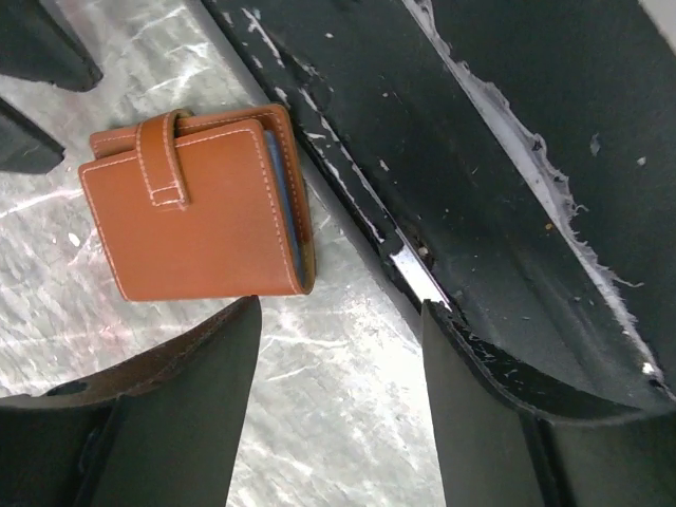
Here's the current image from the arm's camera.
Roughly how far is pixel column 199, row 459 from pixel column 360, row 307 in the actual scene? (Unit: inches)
4.5in
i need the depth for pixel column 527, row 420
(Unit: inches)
2.2in
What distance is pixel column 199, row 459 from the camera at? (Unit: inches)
3.7in
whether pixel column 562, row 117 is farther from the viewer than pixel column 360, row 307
no
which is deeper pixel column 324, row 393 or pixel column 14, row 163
pixel column 324, row 393
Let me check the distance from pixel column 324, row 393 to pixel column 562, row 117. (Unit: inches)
6.1in
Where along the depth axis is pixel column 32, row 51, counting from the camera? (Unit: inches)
8.0in
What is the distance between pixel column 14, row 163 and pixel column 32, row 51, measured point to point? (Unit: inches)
3.1in
